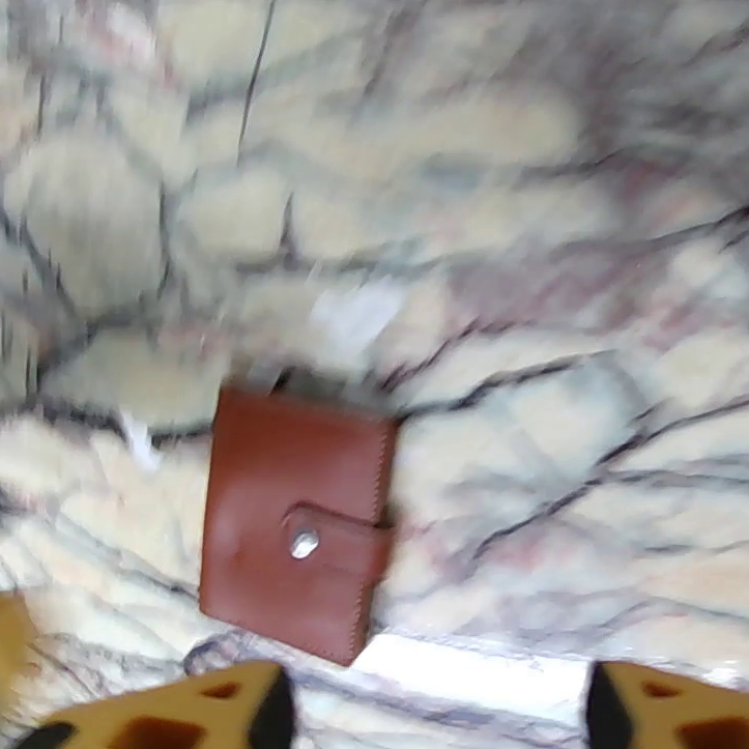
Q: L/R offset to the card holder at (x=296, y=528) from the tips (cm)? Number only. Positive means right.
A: -5.9
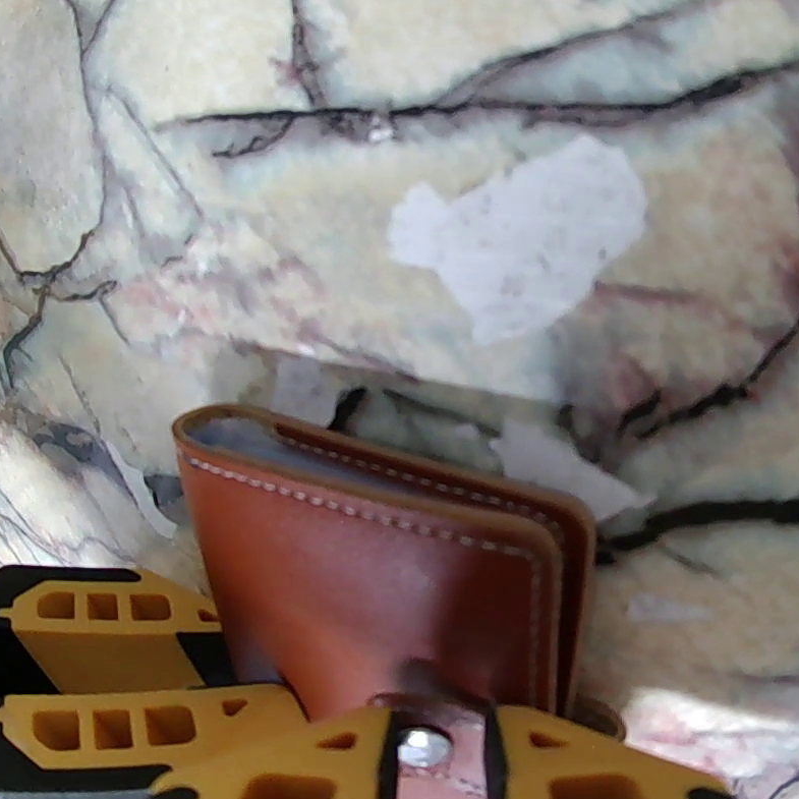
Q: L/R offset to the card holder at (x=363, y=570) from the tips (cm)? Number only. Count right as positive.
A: -1.5
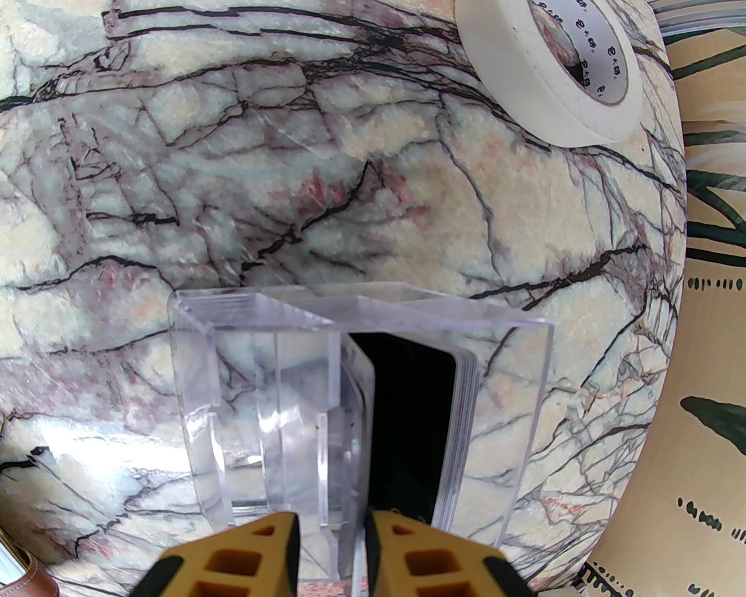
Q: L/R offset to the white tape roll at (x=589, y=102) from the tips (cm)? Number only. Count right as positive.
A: 11.3
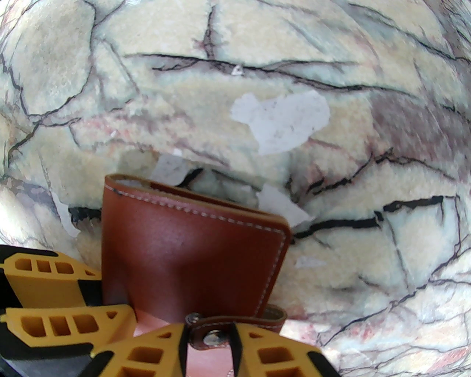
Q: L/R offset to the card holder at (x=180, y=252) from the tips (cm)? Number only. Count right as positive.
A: -1.3
